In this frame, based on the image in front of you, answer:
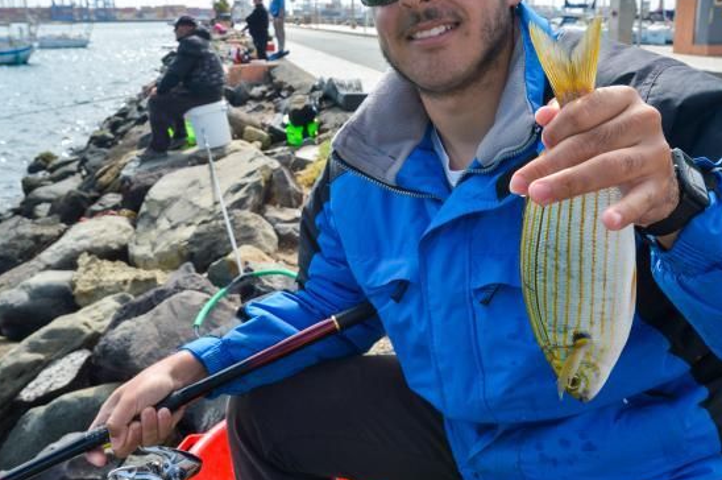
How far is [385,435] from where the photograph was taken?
2.16 meters

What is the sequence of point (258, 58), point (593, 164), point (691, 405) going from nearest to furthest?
point (593, 164), point (691, 405), point (258, 58)

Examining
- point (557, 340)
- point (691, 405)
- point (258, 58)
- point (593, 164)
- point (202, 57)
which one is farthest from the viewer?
point (258, 58)

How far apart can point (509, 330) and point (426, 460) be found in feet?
2.04

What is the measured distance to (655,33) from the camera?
3196 centimetres

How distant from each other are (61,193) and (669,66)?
1225 cm

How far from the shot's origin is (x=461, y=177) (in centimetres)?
190

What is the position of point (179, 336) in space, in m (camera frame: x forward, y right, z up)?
(4.02, -1.04, -0.56)

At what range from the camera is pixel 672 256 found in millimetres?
1248

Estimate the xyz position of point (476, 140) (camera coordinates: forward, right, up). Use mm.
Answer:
(2146, 372, 321)

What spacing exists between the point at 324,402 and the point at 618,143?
1.41 metres

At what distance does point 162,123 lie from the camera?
10611 mm

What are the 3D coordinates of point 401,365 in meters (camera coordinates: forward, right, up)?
(2.20, 0.13, -0.41)

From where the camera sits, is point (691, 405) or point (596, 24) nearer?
point (596, 24)

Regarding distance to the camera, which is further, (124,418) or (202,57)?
(202,57)

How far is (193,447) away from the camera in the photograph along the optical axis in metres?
2.75

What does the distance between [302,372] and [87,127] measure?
2284cm

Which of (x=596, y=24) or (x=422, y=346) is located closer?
(x=596, y=24)

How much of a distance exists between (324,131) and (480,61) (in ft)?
24.7

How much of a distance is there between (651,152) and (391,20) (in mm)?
1286

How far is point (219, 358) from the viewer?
2329 millimetres

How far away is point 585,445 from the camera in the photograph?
168 centimetres

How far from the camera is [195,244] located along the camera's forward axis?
621 centimetres
